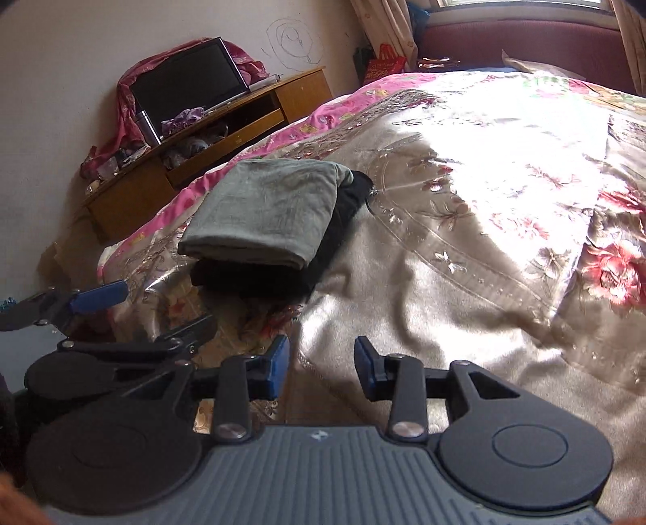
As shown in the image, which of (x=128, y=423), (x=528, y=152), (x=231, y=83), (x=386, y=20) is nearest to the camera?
(x=128, y=423)

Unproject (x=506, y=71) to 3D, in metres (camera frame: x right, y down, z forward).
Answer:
(1.105, -1.183, 1.217)

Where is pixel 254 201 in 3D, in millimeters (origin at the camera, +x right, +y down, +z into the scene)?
(-83, -89, 369)

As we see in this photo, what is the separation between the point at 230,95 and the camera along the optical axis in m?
1.441

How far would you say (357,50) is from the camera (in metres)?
2.066

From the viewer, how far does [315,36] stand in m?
1.799

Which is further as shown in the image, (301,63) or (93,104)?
(301,63)

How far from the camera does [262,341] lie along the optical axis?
27.7 cm

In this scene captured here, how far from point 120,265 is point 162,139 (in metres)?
0.962

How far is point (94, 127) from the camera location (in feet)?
3.673

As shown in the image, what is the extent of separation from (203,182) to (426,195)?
610 mm

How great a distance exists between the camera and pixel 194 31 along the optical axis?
1.254 metres

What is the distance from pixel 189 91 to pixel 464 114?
1398 mm

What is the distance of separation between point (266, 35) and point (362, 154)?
1.813m

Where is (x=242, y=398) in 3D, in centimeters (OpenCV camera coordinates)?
(-1.9, 3.1, 6.8)

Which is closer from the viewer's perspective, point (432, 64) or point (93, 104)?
point (93, 104)

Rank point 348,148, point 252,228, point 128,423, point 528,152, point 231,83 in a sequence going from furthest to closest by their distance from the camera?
point 231,83 > point 348,148 > point 528,152 > point 252,228 > point 128,423

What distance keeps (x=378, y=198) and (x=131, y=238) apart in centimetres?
59.3

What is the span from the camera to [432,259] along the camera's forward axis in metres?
0.278

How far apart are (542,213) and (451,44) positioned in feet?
6.968

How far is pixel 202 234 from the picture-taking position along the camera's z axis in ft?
1.073

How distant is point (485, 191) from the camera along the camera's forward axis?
32.7 centimetres

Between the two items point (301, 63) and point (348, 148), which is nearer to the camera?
point (348, 148)
